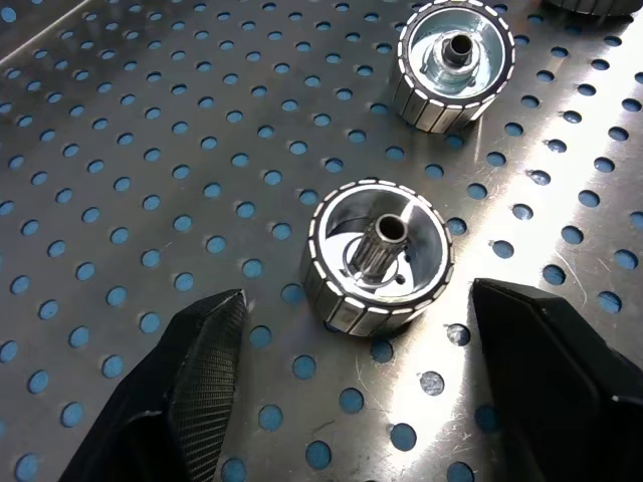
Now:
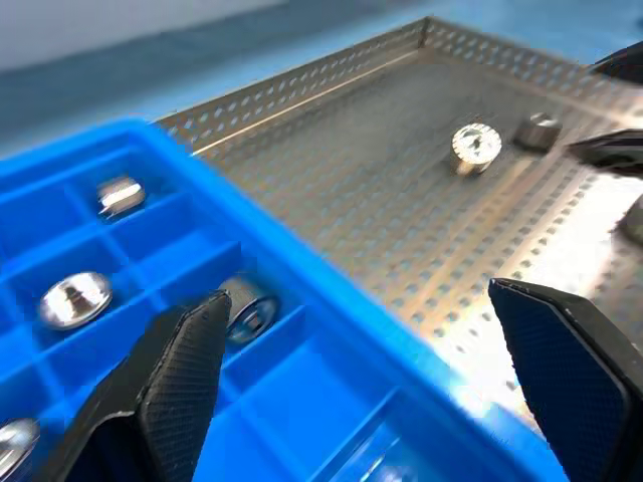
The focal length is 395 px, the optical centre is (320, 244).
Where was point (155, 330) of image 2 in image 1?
on the gripper
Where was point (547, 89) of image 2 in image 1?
out of view
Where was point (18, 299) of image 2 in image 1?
out of view
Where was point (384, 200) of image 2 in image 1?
hidden
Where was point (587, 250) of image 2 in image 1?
out of view
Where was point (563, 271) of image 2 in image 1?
out of view
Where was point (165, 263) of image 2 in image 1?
out of view
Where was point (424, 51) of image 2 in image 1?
out of view
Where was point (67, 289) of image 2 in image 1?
out of view
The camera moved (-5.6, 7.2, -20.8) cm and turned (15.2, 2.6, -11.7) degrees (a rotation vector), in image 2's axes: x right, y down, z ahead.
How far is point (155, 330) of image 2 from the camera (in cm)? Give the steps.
In image 1: it moves with the camera, so can't triangulate
Depth ≈ 7.7 cm
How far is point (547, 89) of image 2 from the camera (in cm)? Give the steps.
In image 1: out of view, so can't triangulate
Depth ≈ 46.7 cm
